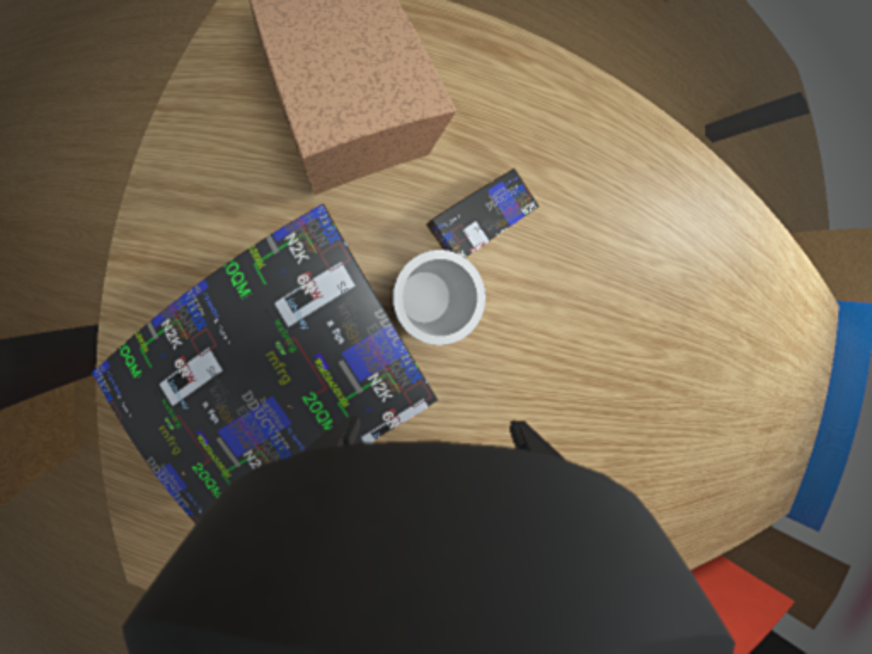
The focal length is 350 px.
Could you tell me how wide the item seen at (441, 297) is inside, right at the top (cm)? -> about 4 cm
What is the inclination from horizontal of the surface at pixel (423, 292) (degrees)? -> about 0 deg
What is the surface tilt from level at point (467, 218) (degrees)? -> about 0 deg
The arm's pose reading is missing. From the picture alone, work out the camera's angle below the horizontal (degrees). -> about 75 deg
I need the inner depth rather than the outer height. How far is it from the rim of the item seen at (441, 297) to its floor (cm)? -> about 4 cm
